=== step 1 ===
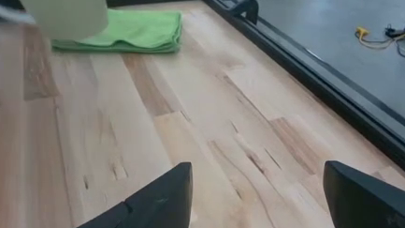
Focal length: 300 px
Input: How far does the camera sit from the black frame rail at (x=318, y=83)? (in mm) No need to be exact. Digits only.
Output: 417
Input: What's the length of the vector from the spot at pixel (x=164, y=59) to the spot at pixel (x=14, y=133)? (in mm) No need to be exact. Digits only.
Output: 226
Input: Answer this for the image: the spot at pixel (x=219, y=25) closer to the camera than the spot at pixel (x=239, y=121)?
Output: no
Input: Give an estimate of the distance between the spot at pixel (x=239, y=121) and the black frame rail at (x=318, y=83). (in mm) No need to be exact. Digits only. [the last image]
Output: 138
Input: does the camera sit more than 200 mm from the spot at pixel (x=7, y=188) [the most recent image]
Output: yes
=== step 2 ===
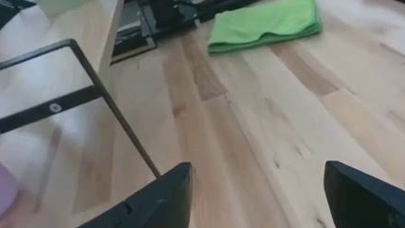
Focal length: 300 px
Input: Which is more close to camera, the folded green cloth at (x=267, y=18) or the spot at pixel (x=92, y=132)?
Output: spot at pixel (x=92, y=132)
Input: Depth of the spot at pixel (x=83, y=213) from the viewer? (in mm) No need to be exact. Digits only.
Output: 341
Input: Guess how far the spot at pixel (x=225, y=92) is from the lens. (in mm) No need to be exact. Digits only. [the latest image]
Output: 432
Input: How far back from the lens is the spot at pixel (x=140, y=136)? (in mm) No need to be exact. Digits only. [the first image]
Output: 344
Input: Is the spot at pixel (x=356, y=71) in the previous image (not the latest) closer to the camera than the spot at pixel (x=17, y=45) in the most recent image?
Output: no
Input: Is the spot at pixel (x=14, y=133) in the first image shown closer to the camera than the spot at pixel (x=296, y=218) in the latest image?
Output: no
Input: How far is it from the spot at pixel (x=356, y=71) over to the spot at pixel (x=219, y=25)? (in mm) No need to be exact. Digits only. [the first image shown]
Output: 2004
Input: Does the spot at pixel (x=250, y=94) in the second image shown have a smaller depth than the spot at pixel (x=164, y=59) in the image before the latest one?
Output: yes
